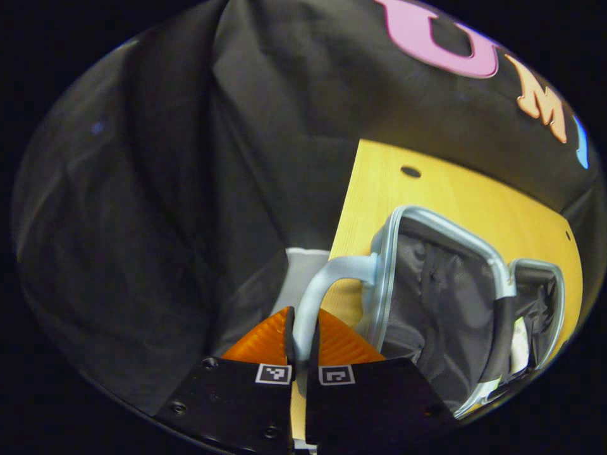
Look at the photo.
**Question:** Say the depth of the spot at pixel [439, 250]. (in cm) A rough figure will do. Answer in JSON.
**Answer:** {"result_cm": 25}

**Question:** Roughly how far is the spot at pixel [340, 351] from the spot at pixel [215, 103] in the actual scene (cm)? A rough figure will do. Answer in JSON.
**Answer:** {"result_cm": 55}

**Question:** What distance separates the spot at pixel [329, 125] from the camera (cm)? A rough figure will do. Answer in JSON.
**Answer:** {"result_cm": 47}

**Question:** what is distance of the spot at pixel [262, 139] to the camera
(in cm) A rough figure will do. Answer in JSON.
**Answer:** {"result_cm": 52}

